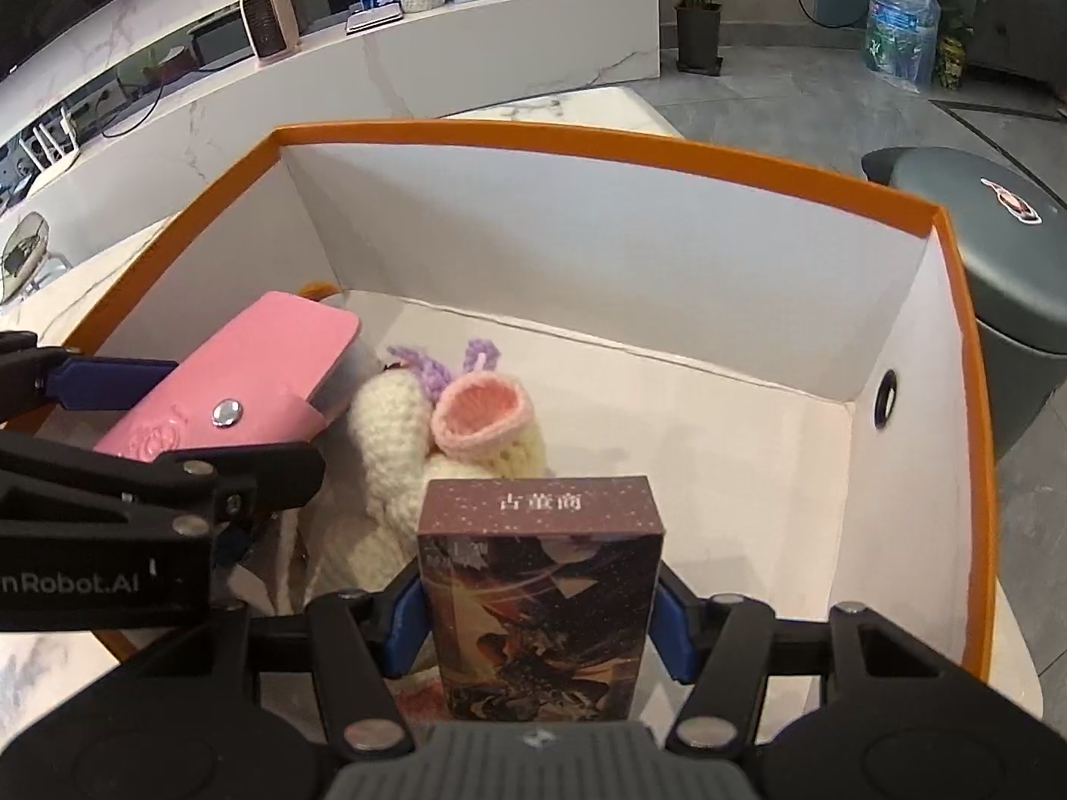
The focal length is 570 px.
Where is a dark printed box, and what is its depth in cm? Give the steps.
Pixel: (536, 573)
Endpoints: (429, 601), (652, 597)
Apparent size = sqrt((652 - 429)**2 + (601 - 597)**2) = 223 px
Actual size ~ 4.5 cm
Depth = focal length * actual size / apparent size = 570 * 4.5 / 223 = 11.5 cm
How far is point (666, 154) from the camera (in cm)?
16.9
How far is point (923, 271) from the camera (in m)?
0.157
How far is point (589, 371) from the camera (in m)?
0.261
